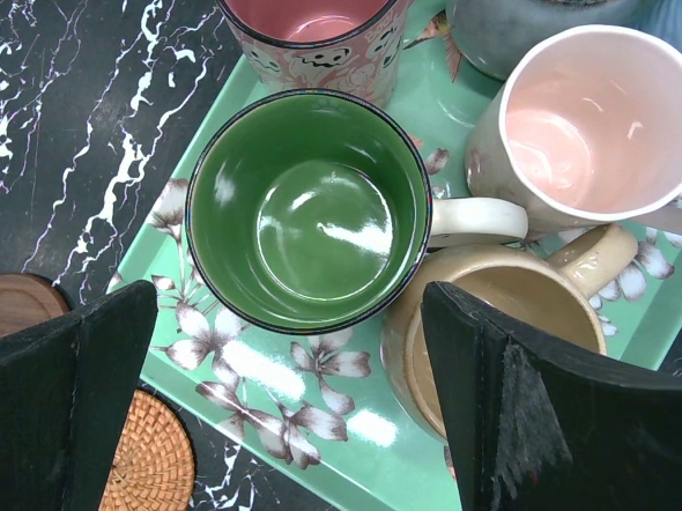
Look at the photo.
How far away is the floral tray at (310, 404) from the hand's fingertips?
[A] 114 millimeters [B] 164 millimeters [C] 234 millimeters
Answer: B
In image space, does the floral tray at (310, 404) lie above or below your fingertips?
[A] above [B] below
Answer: B
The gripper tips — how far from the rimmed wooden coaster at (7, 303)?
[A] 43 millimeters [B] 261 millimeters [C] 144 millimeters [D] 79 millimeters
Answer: B
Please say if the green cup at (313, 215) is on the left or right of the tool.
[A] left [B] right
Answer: B
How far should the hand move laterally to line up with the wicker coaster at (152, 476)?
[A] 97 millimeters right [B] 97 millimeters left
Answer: B
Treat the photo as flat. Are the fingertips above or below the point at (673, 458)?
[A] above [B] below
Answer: A
